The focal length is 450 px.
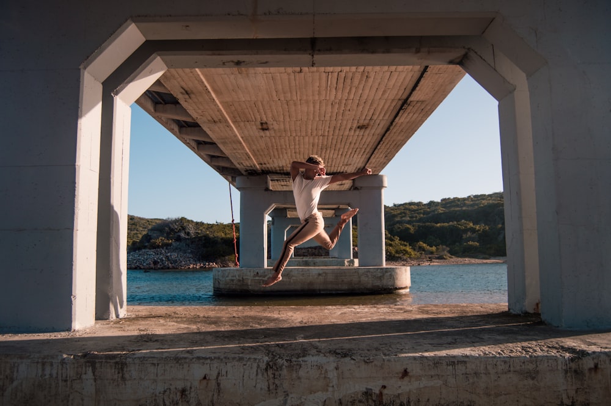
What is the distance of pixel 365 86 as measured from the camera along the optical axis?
10922mm

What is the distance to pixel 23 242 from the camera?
15.1 feet

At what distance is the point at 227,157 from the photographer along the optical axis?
19234 mm

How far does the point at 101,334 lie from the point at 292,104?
8892 mm

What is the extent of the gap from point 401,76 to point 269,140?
6.75 m

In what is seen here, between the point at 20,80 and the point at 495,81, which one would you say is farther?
the point at 495,81

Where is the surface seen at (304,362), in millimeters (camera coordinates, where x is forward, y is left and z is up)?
(3518, 7, -1262)

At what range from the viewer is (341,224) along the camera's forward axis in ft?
22.6

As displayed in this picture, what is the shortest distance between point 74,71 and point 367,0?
326 cm

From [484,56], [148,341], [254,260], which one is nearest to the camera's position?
[148,341]

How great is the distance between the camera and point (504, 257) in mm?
67562

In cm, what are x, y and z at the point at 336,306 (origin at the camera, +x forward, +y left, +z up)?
(682, -48, -159)

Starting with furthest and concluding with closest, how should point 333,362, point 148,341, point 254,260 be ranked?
point 254,260 > point 148,341 > point 333,362

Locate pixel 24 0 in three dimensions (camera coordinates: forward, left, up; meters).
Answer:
(4.85, 3.06, 2.21)

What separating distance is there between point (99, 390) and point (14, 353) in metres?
0.78

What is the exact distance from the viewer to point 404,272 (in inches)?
866

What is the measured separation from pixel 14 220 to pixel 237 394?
304cm

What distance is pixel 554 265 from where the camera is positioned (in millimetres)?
4676

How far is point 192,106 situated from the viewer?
11906 mm

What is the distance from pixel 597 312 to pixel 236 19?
16.1ft

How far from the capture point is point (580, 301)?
454 centimetres

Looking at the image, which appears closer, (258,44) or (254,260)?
(258,44)
